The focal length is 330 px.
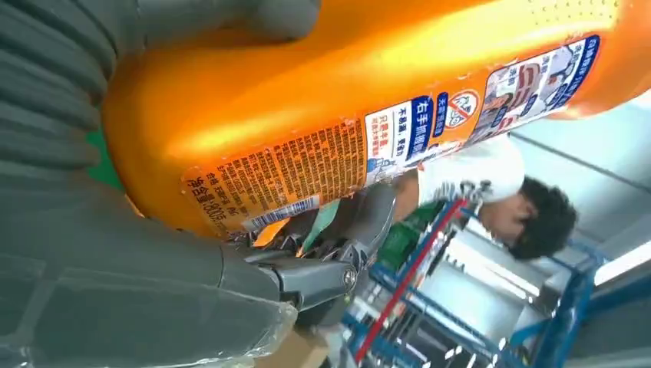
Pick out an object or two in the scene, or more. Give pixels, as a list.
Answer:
- label [400,130]

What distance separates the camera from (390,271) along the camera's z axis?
8.708 feet
